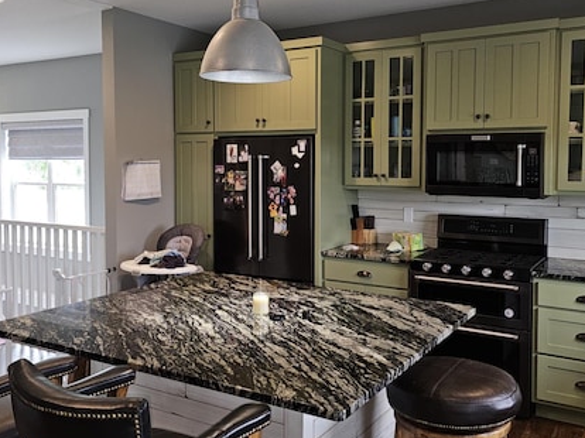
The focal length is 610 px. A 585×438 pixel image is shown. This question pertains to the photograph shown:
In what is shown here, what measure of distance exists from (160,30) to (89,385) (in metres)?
3.38

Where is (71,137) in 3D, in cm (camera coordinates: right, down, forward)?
(-235, -87, 642)

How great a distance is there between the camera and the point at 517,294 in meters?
3.52

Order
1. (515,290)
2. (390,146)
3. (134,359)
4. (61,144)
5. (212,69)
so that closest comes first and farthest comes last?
(134,359) < (212,69) < (515,290) < (390,146) < (61,144)

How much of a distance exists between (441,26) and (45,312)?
3.20m

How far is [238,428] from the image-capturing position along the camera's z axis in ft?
4.85

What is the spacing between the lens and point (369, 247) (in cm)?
440

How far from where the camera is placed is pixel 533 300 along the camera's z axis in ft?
11.6

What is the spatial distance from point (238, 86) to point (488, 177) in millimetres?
1872

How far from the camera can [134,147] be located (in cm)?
439

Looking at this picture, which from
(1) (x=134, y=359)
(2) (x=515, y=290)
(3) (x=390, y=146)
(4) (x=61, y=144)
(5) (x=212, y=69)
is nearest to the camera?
(1) (x=134, y=359)

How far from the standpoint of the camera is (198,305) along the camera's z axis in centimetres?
249

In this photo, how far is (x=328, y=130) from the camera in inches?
164

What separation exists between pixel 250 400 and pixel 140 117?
10.2 feet

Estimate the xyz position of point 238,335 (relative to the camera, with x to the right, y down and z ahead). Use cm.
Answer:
(-18, 39, 209)

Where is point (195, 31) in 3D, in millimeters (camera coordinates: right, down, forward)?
(-786, -1522, 4864)

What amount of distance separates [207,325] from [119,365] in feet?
1.33

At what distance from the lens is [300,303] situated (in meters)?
2.54

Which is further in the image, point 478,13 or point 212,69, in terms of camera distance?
point 478,13

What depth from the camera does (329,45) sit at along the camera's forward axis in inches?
161

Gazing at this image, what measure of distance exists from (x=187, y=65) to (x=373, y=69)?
56.2 inches

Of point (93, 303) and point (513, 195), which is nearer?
point (93, 303)

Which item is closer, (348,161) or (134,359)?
(134,359)
